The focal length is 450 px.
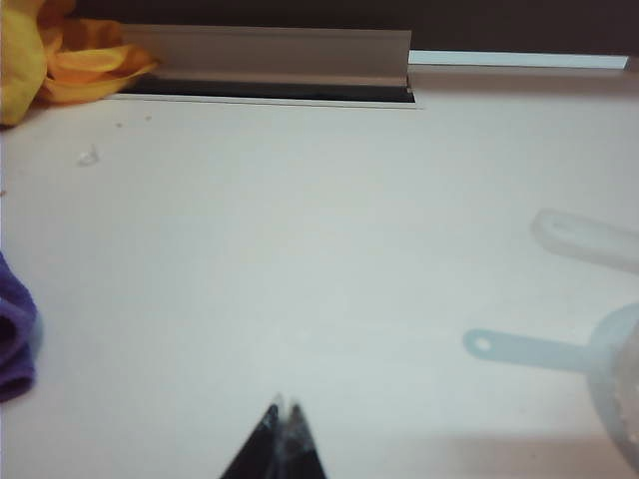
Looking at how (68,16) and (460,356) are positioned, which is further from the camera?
(68,16)

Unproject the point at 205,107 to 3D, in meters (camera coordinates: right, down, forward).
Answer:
(-0.138, -0.151, 0.511)

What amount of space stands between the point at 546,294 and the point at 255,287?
0.602 feet

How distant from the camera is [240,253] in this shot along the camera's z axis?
0.312m

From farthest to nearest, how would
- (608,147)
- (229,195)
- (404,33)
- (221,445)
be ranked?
1. (404,33)
2. (608,147)
3. (229,195)
4. (221,445)

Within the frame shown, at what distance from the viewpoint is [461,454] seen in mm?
206

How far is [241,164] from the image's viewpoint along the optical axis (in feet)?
1.345

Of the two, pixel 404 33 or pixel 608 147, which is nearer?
pixel 608 147

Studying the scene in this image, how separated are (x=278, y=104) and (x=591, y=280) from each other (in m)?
0.370

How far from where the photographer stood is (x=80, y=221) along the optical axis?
34.0 centimetres

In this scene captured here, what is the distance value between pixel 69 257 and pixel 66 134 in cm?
20.8

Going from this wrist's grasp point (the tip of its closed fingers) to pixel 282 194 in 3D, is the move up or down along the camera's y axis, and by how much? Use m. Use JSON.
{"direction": "up", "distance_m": 0.077}

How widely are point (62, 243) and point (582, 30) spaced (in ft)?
2.087

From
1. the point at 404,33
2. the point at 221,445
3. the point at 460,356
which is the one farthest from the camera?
the point at 404,33

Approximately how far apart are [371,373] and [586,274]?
0.548 feet

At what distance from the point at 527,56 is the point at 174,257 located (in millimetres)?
569

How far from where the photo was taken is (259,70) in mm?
591

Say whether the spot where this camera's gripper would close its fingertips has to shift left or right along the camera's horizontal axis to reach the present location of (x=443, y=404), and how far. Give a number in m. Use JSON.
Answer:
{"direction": "right", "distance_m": 0.066}

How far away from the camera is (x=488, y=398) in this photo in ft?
0.749

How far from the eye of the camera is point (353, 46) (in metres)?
0.571

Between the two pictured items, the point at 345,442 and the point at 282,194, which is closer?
the point at 345,442

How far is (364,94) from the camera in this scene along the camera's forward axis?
1.789 ft

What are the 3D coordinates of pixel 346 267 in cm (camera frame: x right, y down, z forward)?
(1.3, 1.8, 30.2)

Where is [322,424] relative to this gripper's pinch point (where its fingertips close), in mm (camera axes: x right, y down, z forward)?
(7, 49, 121)

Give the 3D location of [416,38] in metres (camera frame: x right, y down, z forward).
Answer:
(0.116, -0.264, 0.593)

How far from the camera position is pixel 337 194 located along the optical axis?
374 millimetres

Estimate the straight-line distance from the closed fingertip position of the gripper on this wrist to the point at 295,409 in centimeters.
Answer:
13.4
